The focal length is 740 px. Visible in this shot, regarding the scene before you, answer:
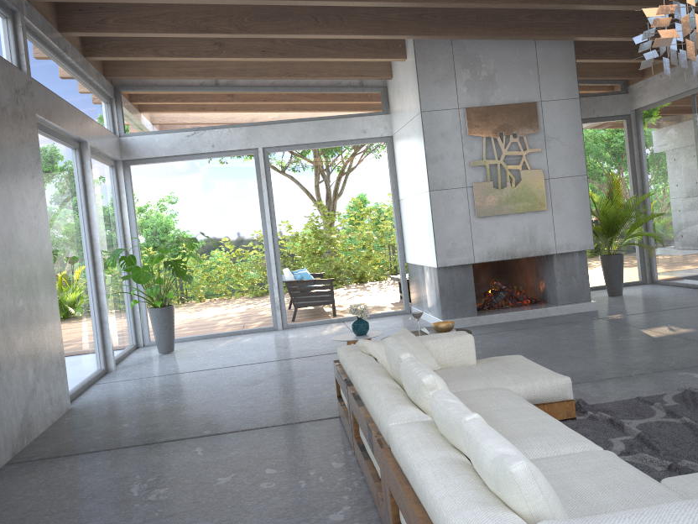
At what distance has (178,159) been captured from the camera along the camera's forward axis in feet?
35.4

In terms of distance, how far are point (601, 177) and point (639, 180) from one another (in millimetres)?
605

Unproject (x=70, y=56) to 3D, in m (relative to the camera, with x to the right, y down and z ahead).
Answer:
(-3.08, -2.27, 8.29)

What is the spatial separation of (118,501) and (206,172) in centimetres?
729

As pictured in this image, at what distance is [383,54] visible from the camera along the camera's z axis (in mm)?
9415

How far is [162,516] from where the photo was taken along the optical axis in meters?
3.80

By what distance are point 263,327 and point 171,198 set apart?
229 cm

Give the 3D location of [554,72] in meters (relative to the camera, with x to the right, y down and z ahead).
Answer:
(2.57, -2.36, 9.18)

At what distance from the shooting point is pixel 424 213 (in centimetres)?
949

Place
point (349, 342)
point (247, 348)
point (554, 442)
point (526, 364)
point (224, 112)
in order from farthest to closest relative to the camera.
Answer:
point (224, 112), point (247, 348), point (349, 342), point (526, 364), point (554, 442)

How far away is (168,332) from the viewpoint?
9.73 meters

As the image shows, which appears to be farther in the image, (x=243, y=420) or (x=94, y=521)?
(x=243, y=420)

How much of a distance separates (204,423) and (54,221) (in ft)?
9.84

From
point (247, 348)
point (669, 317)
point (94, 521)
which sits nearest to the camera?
point (94, 521)

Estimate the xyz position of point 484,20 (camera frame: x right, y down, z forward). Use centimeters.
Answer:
(155, -277, 844)

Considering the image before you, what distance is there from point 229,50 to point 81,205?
2.59 meters

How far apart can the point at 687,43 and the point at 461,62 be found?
566 cm

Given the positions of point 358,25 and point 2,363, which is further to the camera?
point 358,25

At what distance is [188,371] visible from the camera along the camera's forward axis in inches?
322

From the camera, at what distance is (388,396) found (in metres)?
3.51

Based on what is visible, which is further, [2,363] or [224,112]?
[224,112]

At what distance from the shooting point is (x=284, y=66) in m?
10.4

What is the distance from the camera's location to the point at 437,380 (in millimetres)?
3226
